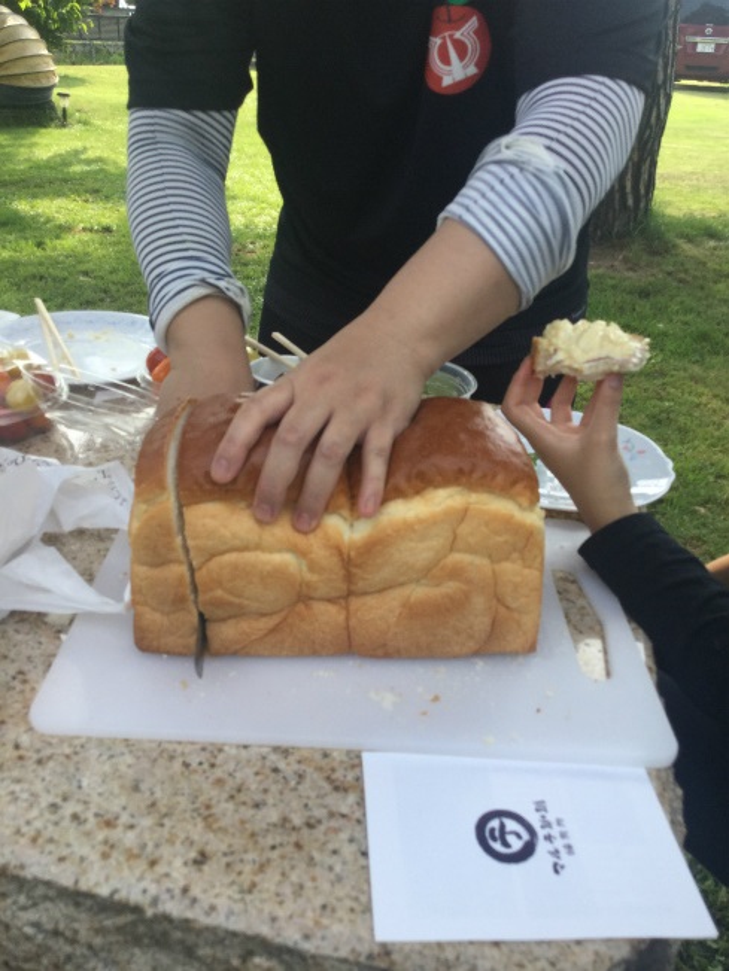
[request] Could you figure out which of the spot at <316, 36> and the chopstick at <54, 340> is farther away?
[reply] chopstick at <54, 340>
[request] Judging from the image, how far is the chopstick at <54, 340> from the spot at <439, 18>? Use cm.
[reply] 44.1
[request] distance from camera to the bread knife? Use cm.
[reply] 80.4
[request] What's the range from the camera to the spot at <619, 99>? Use cm.
[reply] 83.7
[request] The bread knife at <200, 644> from the spot at <619, 99>, distance? Use cm.
[reply] 43.9
[request] Report the depth value at the spot at <152, 222>. Use cm.
[reply] 96.7
